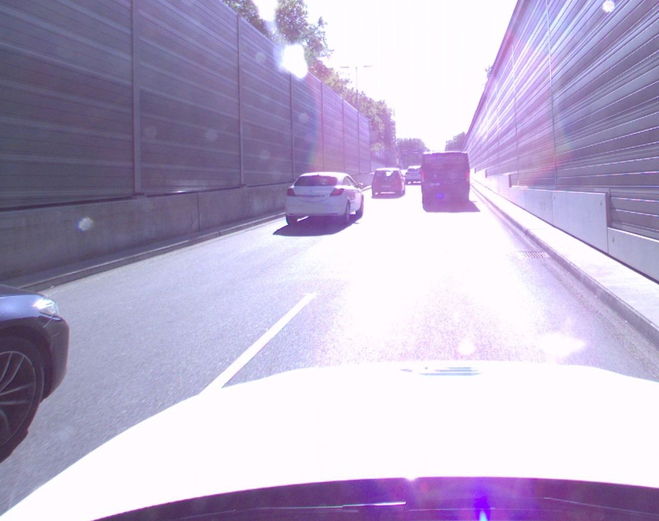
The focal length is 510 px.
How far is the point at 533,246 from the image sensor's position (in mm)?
9199

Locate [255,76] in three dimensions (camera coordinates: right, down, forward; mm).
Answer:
(-2249, -5726, 16065)

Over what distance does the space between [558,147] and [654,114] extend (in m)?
5.22

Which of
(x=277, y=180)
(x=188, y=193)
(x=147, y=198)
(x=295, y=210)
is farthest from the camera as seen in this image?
(x=277, y=180)

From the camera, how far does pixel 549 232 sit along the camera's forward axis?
9668mm

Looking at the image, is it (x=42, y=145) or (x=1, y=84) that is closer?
(x=1, y=84)

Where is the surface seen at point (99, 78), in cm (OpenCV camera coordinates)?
(-389, -318, 942)

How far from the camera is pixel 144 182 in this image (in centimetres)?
1082

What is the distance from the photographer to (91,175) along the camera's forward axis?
9.37 m

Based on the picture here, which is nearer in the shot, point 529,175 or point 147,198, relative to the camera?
point 147,198

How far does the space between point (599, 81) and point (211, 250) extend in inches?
296

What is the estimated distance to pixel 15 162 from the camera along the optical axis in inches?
314

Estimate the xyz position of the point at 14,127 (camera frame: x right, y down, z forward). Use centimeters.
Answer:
(-421, -189, 784)

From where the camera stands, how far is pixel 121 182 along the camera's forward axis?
10.1m

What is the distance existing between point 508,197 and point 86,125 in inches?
581

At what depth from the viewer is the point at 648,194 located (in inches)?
216

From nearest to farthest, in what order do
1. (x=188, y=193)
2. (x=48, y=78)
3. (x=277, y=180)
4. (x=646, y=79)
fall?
(x=646, y=79) < (x=48, y=78) < (x=188, y=193) < (x=277, y=180)

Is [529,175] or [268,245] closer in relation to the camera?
[268,245]

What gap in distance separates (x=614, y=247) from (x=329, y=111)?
2061cm

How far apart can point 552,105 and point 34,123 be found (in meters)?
9.41

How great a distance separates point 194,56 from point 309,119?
995cm

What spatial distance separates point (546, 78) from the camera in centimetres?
1064

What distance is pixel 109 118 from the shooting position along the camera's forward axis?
9682 millimetres
